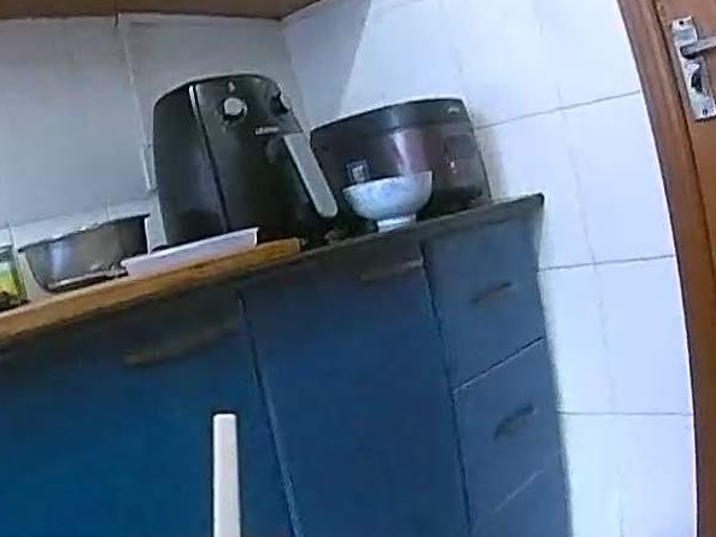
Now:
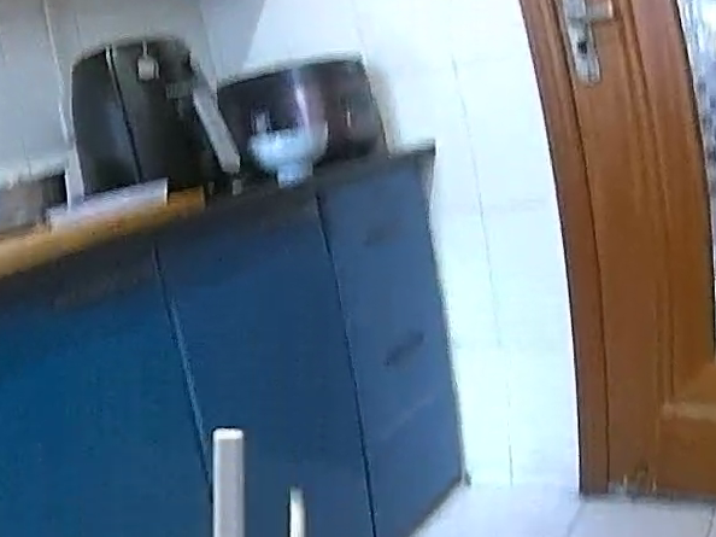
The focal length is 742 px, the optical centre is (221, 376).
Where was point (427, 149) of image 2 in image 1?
[535, 200]
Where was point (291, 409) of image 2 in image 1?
[390, 483]
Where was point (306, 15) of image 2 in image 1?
[403, 57]
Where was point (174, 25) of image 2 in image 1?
[263, 68]
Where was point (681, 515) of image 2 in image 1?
out of view
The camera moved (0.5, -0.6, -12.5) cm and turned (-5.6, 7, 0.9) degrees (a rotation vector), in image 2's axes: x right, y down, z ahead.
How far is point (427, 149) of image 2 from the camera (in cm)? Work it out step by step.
In image 1: (535, 200)
Lens distortion: too large to triangulate
Depth ≈ 144.4 cm
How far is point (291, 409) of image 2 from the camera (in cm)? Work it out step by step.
In image 1: (390, 483)
Lens distortion: small
With the camera's turn undone = (390, 483) rotated by (5.6, -7, -0.9) degrees = (297, 406)
Parallax in x = 297 - 291 = 6 px, too small to triangulate
Depth ≈ 120.1 cm
